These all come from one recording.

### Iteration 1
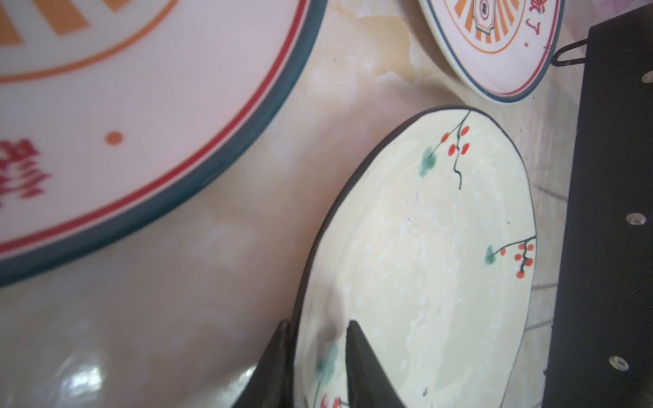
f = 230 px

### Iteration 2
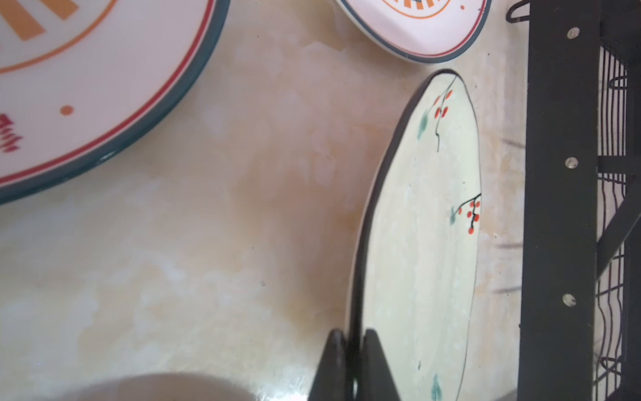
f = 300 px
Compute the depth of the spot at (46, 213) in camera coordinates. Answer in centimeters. about 12.3 cm
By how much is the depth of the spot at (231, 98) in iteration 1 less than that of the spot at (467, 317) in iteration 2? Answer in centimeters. 13.9 cm
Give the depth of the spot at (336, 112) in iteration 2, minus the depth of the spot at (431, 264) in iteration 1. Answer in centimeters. 4.6 cm
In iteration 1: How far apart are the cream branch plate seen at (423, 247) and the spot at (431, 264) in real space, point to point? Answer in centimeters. about 1.2 cm
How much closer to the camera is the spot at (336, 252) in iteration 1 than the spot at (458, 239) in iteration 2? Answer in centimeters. 9.9 cm
